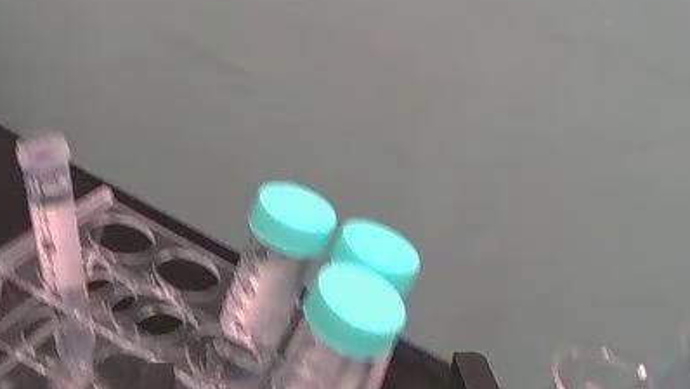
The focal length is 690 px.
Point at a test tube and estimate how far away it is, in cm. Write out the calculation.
Position in the image: (45, 153)
Edge pixels: (39, 262), (81, 256)
Apparent span = √((81 - 39)² + (262 - 256)²) = 42 px
True span ≈ 1.6 cm
Distance from the camera = focal length · true span / apparent span = 690 · 1.6 / 42 = 26.3 cm
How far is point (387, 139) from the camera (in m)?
0.765
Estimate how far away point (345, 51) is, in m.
0.750
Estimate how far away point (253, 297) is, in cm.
27.9
